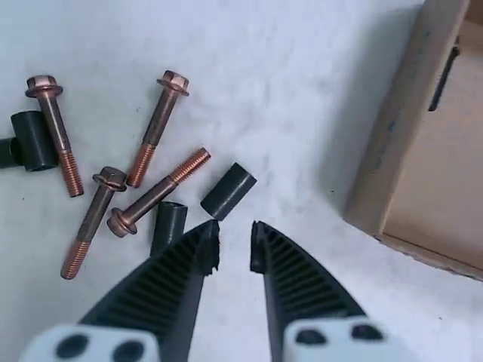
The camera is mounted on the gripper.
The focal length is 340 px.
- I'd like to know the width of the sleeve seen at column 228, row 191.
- 1.8 cm
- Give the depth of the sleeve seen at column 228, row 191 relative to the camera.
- 20.7 cm
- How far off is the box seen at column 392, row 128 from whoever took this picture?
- 20.2 cm
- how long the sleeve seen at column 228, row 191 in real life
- 3.6 cm
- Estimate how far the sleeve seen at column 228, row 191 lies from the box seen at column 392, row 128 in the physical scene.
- 10.5 cm
